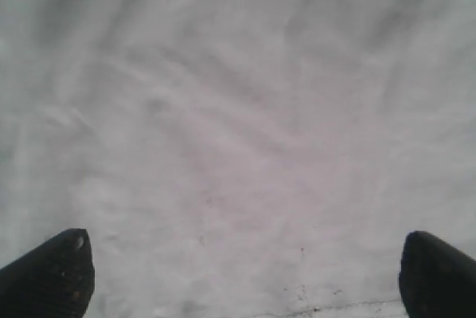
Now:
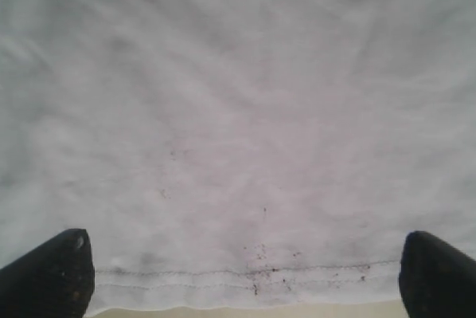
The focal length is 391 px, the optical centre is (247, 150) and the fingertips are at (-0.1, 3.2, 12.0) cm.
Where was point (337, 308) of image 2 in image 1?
out of view
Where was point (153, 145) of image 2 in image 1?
[190, 196]
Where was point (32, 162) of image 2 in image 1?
[74, 220]
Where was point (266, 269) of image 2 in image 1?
[308, 310]
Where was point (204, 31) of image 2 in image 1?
[234, 86]
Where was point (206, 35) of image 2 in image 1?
[236, 90]
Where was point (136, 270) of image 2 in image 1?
out of view
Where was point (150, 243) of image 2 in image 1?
[191, 291]
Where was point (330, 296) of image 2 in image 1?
out of view
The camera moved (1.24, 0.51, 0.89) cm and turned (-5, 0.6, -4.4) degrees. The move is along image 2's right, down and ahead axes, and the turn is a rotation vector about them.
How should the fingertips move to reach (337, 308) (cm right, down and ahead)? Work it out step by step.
Same point in image 1: out of view, so can't triangulate
Estimated depth: about 18.7 cm
Right of the camera = (x - centre x) * depth / focal length = (337 - 247) * 18.7 / 391 = 4.3 cm
Down from the camera = (y - centre y) * depth / focal length = (308 - 150) * 18.7 / 391 = 7.6 cm
From the fingertips = (right, down, depth) - fingertips = (4.3, 7.6, 18.7) - (-0.1, 3.2, 12.0) = (4.4, 4.4, 6.7) cm
Between the fingers? no
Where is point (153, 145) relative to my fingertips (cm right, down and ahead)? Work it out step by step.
Same point in image 1: (190, 196)
Lens distortion: small
Without the rotation = (190, 196) rotated by (5, -0.6, 4.4) degrees = (184, 157)
Shift in x = 184 - 153 = 31 px
Pixels from centre = 184 - 247 = -63 px
Depth = (focal length * move right - pixels from centre * move ahead) / shift = (391 * 1.24 - (-63) * 0.89) / 31 = (484.84 - (-56.07)) / 31 = 540.91 / 31 = 17.4 cm
Right of the camera = (x - centre x) * depth / focal length = (153 - 247) * 17.4 / 391 = -4.2 cm
Down from the camera = (y - centre y) * depth / focal length = (145 - 150) * 17.4 / 391 = -0.2 cm
From the fingertips = (right, down, depth) - fingertips = (-4.2, -0.2, 17.4) - (-0.1, 3.2, 12.0) = (-4.1, -3.4, 5.4) cm
Between the fingers? no
